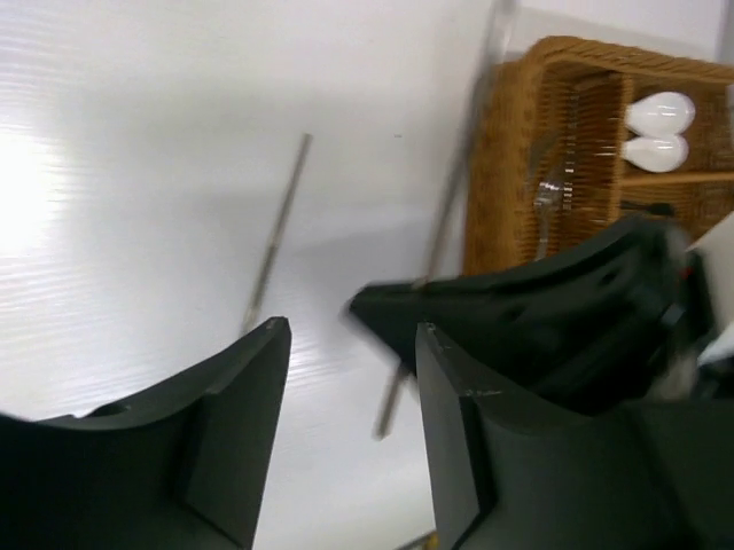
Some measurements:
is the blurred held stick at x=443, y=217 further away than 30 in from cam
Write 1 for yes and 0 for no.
0
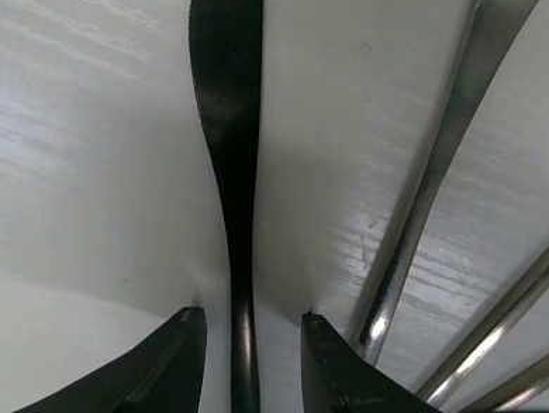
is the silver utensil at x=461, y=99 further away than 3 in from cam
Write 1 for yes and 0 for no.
1
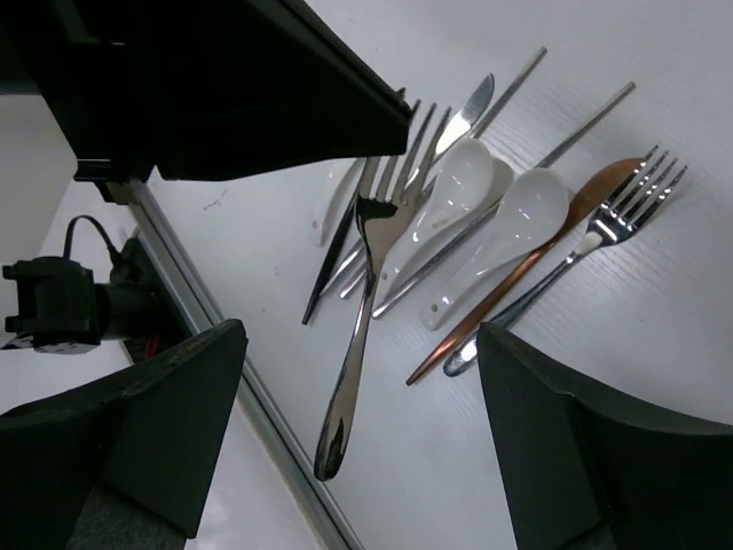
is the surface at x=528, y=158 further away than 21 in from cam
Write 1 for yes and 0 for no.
0
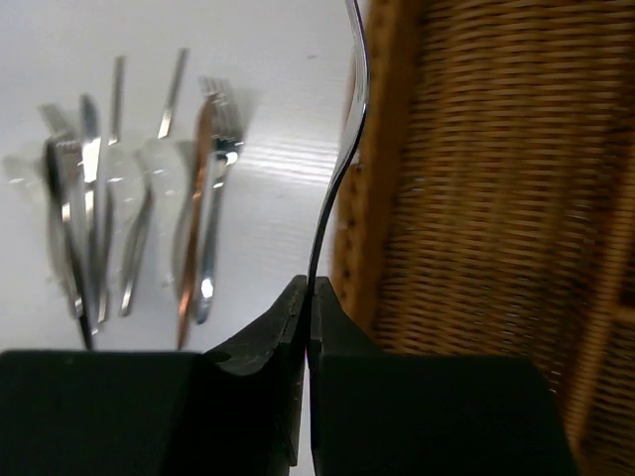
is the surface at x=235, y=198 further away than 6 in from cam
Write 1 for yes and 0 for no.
1
